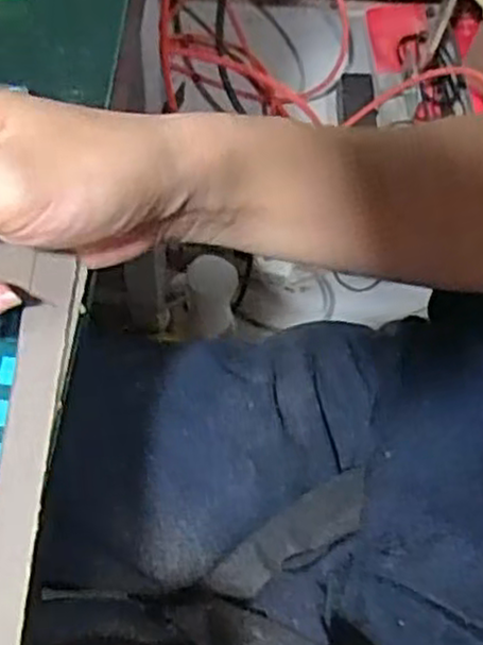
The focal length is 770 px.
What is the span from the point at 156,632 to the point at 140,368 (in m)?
0.145

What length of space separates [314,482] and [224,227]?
17.3cm

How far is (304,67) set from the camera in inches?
55.51

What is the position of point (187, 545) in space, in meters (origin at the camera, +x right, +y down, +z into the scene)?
(-0.030, 0.123, 0.413)

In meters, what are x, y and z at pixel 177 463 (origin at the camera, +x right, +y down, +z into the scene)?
(-0.034, 0.076, 0.402)

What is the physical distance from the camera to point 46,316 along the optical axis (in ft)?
0.865

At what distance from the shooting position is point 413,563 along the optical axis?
32.4cm

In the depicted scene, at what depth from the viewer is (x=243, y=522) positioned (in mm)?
417

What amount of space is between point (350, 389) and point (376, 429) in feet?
0.106

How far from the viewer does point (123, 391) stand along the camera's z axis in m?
0.405

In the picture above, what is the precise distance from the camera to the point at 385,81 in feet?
4.050

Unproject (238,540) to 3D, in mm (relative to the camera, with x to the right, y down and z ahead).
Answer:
(-2, 124, 427)

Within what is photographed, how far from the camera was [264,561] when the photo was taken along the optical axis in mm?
428

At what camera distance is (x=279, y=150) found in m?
0.297

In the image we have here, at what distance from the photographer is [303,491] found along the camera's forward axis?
0.415m
